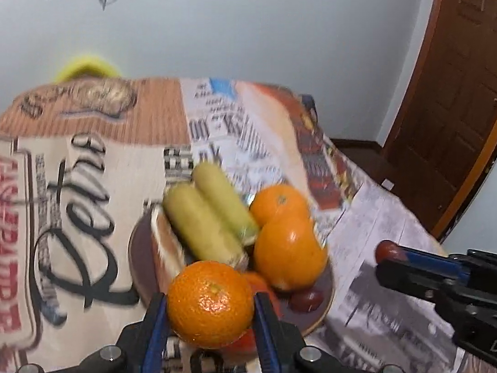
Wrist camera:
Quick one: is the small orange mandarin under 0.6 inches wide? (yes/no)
No.
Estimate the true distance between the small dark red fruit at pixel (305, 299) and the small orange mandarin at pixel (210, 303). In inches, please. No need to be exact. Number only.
6
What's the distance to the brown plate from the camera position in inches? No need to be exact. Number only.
9
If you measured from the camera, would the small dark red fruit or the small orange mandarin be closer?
small orange mandarin
